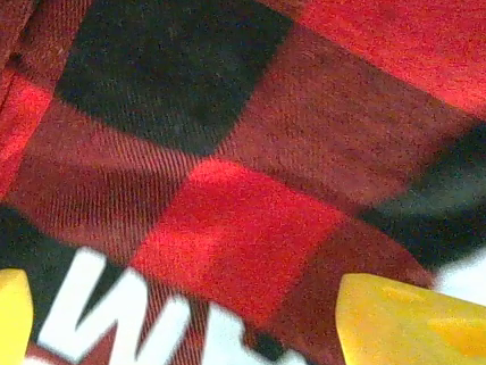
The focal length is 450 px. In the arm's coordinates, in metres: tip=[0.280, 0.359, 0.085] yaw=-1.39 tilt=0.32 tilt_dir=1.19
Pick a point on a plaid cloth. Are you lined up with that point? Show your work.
Plaid cloth: at (241, 72)
Where the gripper would land: (225, 204)
Gap right in the picture ≈ 0.003 m
Gap up in the picture ≈ 0.040 m
Picture right, in the arm's axes = (cos(yaw), sin(yaw)) = (cos(-1.39), sin(-1.39)) = (0.180, -0.984)
Picture up, in the arm's axes = (-sin(yaw), cos(yaw)) = (0.984, 0.180)
Move = gap right × picture right + gap up × picture up = 0.003 × (0.180, -0.984) + 0.040 × (0.984, 0.180) = (0.040, 0.004) m
Goal = tip + move = (0.280, 0.359) + (0.040, 0.004) = (0.320, 0.363) m
Length of the move = √(0.040² + 0.004²) = 0.040 m
Lined up (within 0.02 m)? 0.040 ≥ 0.02, so no
